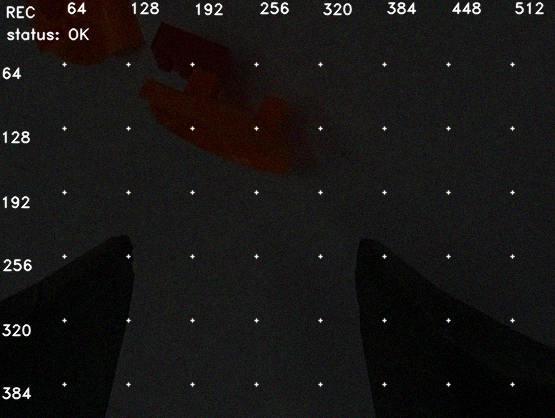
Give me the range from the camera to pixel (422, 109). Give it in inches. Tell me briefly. 7.1 inches.
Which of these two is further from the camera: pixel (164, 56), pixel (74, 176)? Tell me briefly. It would be pixel (74, 176).
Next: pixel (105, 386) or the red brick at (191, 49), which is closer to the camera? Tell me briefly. The nearer one is pixel (105, 386).
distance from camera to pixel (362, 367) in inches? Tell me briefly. Pixel (362, 367) sits about 8.8 inches away.
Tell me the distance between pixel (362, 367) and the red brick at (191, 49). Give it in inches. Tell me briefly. I get 5.1 inches.
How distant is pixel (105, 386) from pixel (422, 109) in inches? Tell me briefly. 4.6 inches
